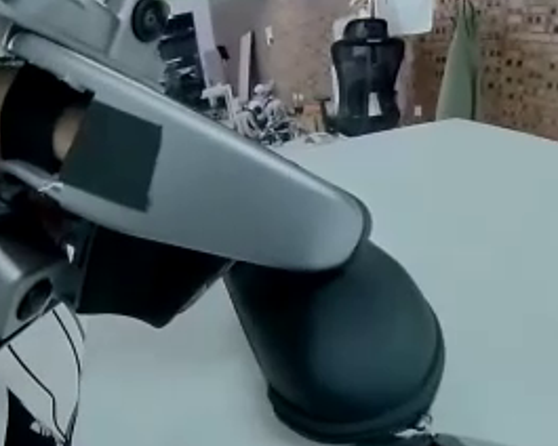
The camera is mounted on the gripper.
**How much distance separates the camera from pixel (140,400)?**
Estimated at 16.7 cm.

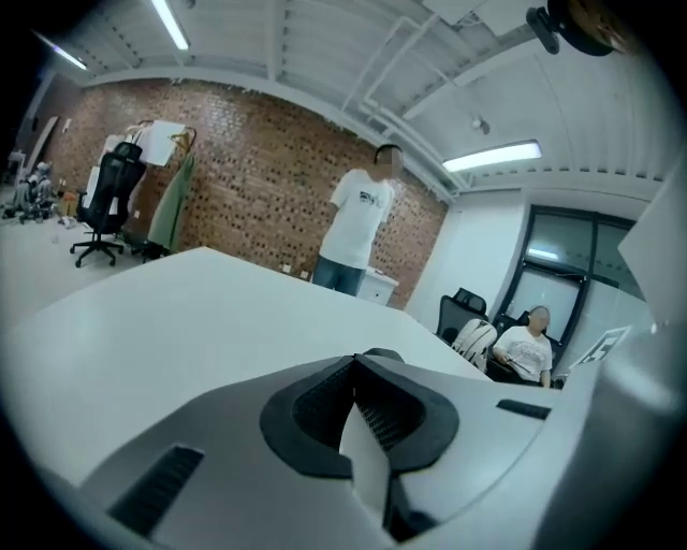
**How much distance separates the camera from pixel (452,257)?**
Estimated at 226.3 cm.

